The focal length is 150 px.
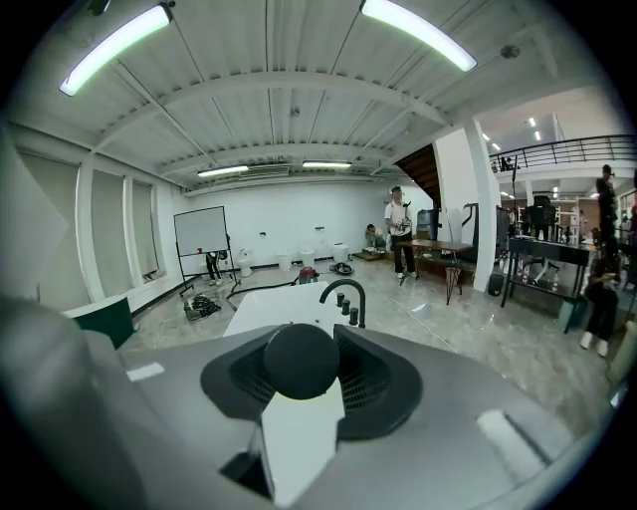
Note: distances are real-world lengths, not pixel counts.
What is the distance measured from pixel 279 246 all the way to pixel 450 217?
4513 millimetres

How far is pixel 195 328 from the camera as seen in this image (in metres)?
1.61

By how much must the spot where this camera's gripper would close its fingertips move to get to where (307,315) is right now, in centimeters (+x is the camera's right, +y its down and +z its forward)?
(-7.1, 54.0, 121.7)

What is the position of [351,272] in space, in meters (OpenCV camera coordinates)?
(0.818, 0.485, 3.320)

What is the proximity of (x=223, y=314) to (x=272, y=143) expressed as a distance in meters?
3.36

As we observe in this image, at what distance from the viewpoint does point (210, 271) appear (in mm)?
3462

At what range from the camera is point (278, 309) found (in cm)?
129.9

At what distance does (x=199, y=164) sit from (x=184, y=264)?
105.74 inches

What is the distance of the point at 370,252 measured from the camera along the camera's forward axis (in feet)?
15.25

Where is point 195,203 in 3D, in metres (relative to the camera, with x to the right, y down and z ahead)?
(-3.809, -1.500, 3.941)

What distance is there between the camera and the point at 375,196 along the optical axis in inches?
200.89

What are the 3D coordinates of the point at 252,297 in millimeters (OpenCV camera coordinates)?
(-570, 420, 1272)

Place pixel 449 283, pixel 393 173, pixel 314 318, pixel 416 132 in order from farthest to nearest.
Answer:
pixel 393 173 > pixel 416 132 > pixel 449 283 > pixel 314 318

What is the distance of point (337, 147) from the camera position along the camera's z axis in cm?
303.7

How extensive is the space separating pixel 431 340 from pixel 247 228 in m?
4.88

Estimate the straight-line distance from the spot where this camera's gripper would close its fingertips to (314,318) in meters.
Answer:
1.34

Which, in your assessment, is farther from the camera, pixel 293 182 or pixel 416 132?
pixel 293 182

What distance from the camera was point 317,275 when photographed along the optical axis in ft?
7.78

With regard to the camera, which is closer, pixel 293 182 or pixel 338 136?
pixel 338 136

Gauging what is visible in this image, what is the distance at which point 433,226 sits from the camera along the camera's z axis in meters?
3.40

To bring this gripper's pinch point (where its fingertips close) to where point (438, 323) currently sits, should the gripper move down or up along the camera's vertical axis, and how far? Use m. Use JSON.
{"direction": "down", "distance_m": 0.757}

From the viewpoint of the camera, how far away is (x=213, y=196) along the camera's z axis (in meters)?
4.05

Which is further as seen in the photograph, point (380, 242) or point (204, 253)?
point (380, 242)

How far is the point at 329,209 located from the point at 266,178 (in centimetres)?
219.4

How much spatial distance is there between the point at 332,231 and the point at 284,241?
1.64m

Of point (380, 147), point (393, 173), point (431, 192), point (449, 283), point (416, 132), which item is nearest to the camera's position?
point (449, 283)

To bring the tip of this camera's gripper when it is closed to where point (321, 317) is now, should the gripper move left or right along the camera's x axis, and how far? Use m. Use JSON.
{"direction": "right", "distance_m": 0.065}
